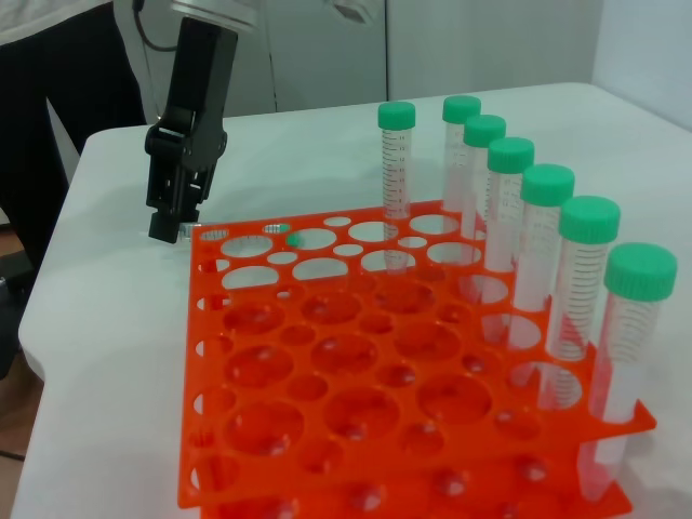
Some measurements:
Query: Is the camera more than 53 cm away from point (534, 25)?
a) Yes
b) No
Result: a) Yes
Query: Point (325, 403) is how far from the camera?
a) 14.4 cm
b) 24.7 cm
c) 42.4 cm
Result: b) 24.7 cm
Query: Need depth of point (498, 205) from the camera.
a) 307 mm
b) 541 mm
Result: a) 307 mm
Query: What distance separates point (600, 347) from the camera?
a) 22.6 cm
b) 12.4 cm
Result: a) 22.6 cm
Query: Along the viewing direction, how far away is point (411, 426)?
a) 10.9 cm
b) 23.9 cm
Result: b) 23.9 cm
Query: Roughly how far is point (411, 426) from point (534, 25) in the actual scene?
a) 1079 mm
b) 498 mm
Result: a) 1079 mm
